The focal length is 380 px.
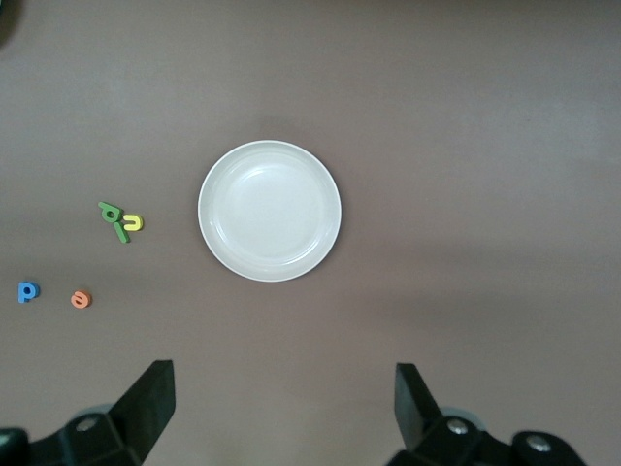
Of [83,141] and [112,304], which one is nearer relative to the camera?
[83,141]

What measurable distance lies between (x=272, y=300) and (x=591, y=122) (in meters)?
0.523

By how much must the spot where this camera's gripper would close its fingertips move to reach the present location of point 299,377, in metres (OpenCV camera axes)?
(-0.011, 0.167, 0.431)

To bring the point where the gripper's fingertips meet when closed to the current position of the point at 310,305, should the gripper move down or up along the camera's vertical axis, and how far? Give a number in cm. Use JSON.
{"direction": "down", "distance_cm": 4.8}

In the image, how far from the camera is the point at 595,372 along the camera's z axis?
0.587 m

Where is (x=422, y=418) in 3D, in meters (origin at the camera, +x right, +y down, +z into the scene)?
(0.033, 0.056, 0.114)

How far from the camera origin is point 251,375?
59.5cm

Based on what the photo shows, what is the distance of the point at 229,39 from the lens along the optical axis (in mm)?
503

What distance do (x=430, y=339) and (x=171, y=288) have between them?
1.331 feet

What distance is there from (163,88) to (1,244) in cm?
34.1

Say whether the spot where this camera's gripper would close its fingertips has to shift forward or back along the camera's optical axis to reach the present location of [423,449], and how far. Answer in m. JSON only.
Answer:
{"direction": "back", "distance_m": 0.068}

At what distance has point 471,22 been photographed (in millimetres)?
499

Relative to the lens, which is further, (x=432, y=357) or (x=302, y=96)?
(x=432, y=357)

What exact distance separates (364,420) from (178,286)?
367 millimetres

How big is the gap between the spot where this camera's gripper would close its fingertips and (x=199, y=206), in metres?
0.395

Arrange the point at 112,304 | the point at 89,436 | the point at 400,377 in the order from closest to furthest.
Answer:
1. the point at 89,436
2. the point at 400,377
3. the point at 112,304

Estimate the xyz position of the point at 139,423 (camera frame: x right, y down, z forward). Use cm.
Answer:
(-5.6, 6.1, 11.9)

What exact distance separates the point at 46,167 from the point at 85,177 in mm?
58

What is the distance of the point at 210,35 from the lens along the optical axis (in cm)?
50.2

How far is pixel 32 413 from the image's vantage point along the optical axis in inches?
24.05

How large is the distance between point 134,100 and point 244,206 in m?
0.210

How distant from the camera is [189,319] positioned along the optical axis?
0.579m

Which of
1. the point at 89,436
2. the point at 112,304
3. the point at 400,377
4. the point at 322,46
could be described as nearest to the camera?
the point at 89,436

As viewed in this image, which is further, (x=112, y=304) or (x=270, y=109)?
(x=112, y=304)

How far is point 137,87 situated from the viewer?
514 mm

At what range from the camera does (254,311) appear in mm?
575

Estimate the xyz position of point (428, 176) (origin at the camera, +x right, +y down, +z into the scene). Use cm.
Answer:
(16.5, -8.3, 53.7)
